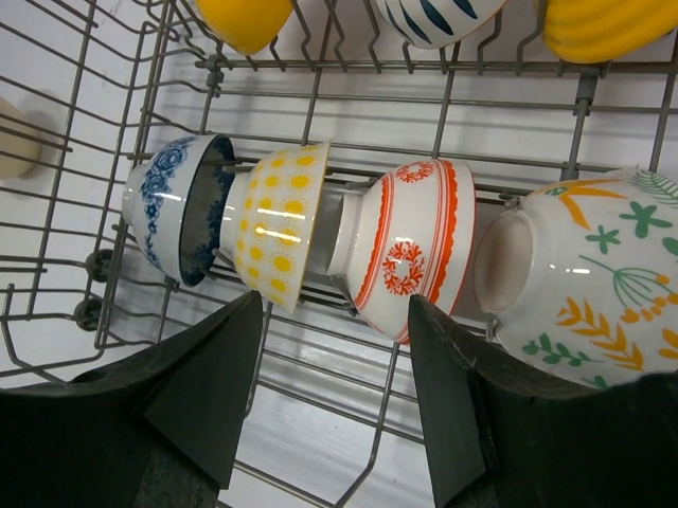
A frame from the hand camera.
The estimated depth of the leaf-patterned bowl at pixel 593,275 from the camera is 167 millimetres.
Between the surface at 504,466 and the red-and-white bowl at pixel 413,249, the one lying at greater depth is the red-and-white bowl at pixel 413,249.
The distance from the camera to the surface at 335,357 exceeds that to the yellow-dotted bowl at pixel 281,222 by 103 millimetres.
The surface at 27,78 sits 549 millimetres from the camera.
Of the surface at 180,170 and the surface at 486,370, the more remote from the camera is the surface at 180,170.
